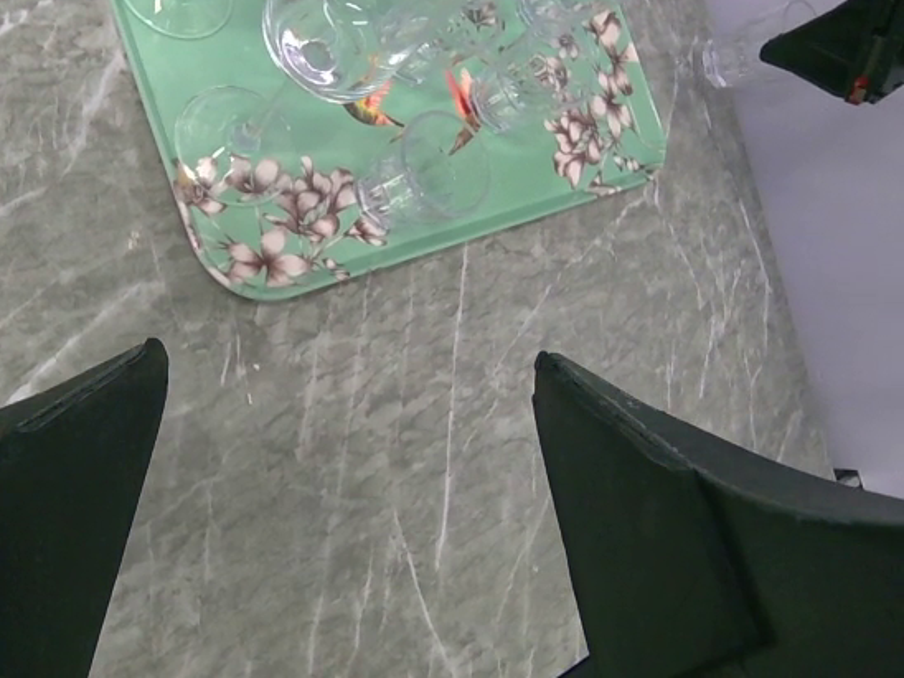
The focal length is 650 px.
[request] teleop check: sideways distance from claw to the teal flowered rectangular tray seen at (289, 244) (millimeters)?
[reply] left: 48 millimeters
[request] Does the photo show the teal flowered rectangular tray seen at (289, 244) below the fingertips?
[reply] no
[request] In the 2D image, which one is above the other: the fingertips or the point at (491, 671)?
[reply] the fingertips
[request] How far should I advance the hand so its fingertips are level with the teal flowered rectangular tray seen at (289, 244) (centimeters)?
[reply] about 18.7 centimeters
